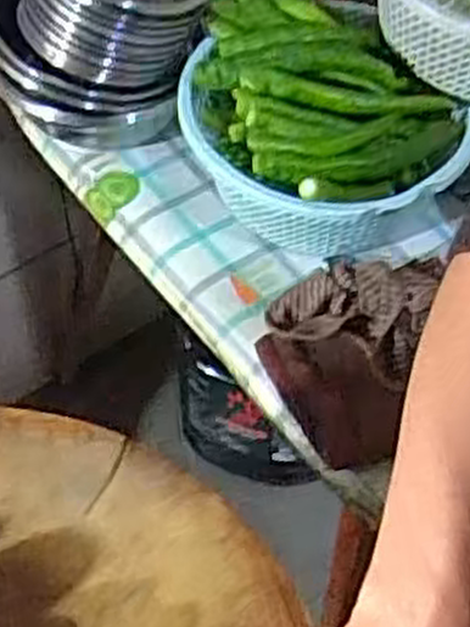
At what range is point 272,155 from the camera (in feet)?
2.764

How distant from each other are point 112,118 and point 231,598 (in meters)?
0.566

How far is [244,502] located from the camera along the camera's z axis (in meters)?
1.406

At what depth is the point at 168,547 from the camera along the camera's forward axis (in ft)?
1.708

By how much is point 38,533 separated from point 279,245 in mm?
470

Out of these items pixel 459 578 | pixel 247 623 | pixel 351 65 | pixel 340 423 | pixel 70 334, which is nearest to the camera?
pixel 459 578

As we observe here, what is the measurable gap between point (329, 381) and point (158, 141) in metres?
0.332

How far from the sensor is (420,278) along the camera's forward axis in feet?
2.760

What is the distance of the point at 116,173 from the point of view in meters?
0.989

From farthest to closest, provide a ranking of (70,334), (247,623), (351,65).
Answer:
(70,334) > (351,65) > (247,623)

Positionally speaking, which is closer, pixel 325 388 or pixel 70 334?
pixel 325 388

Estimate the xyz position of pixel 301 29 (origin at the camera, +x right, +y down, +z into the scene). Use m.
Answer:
(0.062, -0.258, 0.915)

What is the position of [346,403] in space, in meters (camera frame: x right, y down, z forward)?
(0.095, 0.077, 0.813)

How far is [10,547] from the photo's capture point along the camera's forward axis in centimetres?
52.2

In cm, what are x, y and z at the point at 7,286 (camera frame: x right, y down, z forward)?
(-31.4, -3.5, 135.4)

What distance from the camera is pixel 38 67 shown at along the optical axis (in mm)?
938

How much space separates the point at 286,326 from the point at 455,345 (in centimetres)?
43.6

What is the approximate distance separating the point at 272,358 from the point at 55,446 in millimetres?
324

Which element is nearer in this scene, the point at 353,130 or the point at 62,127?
the point at 353,130

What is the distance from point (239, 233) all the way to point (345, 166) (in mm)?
141

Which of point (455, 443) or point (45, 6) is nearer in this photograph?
point (455, 443)

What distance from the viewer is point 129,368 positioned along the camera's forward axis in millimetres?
1586

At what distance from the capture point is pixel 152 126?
989mm
